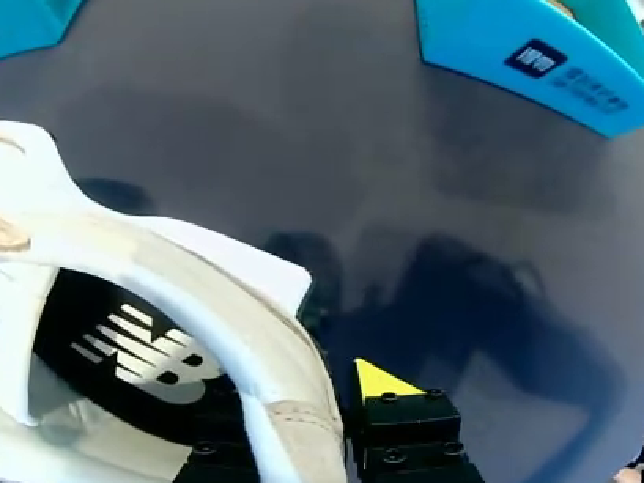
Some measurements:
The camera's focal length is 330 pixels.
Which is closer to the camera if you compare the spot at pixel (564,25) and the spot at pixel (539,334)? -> Looks like the spot at pixel (564,25).
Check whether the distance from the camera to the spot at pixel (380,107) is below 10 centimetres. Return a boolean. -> False
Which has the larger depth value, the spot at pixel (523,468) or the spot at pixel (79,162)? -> The spot at pixel (523,468) lies farther out.
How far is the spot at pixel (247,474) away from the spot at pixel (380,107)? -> That's roughly 29.8 centimetres.
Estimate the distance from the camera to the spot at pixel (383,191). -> 28.3 centimetres, roughly.
